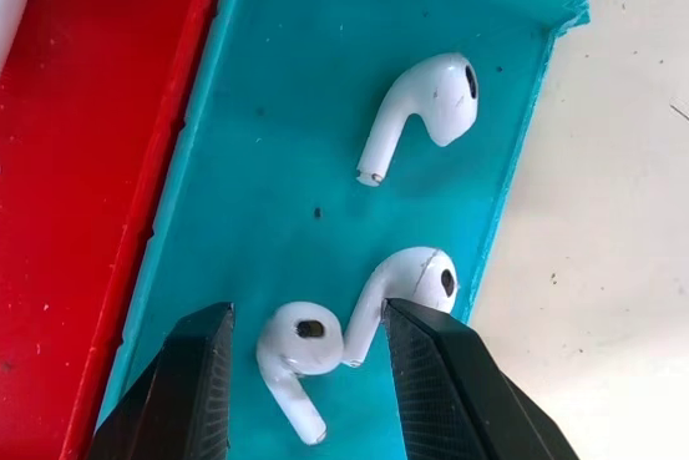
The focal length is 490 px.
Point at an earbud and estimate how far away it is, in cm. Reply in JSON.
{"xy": [299, 344], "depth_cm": 10.9}
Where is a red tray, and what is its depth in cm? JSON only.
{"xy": [29, 180], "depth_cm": 10.6}
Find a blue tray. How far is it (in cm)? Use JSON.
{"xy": [305, 52], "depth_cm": 10.8}
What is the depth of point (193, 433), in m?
0.06
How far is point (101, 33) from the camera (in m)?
0.10
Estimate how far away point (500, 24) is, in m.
0.12
